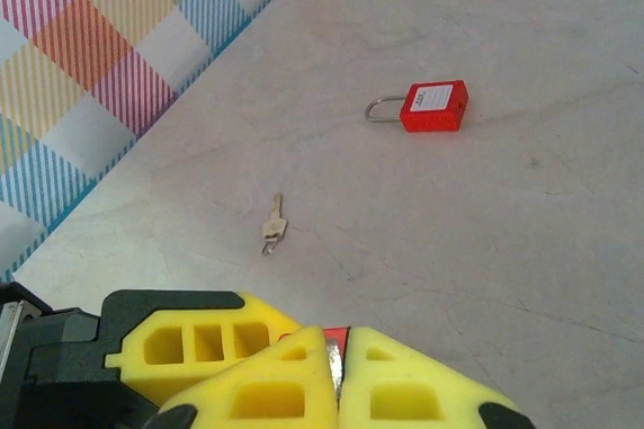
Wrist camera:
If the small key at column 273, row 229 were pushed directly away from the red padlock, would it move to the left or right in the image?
Left

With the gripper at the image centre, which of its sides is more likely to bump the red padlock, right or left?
Right

